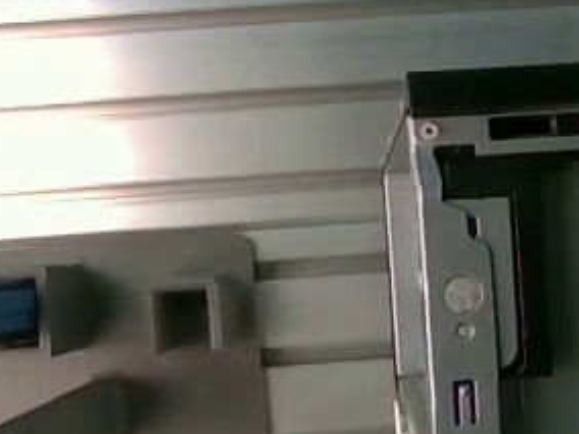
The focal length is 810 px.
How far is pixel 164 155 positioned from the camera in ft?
1.251

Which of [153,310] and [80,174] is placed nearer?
[153,310]

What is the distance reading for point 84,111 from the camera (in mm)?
385

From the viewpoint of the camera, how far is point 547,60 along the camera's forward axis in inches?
14.51

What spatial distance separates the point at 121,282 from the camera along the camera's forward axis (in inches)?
14.82

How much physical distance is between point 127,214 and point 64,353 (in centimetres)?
6.8

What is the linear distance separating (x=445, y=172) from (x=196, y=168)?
0.645 feet

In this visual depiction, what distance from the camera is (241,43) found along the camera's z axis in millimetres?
381

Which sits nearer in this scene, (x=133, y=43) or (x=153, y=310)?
(x=153, y=310)

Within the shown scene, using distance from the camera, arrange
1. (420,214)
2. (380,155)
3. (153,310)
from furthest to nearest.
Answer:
(380,155)
(153,310)
(420,214)

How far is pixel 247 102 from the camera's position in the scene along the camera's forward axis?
0.379 metres

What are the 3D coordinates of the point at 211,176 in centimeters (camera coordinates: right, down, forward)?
(-3.5, -1.9, 37.9)

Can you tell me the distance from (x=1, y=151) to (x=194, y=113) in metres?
0.091

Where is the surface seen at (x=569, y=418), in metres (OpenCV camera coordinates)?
(0.074, 0.054, 0.207)

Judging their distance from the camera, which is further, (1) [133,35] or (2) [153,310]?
(1) [133,35]

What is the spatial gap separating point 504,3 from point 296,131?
0.115 metres

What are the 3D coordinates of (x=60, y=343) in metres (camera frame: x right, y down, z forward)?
(-0.094, 0.053, 0.347)

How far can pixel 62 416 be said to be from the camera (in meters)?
0.296

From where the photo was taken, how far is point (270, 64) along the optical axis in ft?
1.244

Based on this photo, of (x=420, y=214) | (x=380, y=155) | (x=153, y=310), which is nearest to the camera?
(x=420, y=214)

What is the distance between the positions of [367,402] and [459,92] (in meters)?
0.203

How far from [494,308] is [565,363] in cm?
2.9

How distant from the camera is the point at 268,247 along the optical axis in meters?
0.375
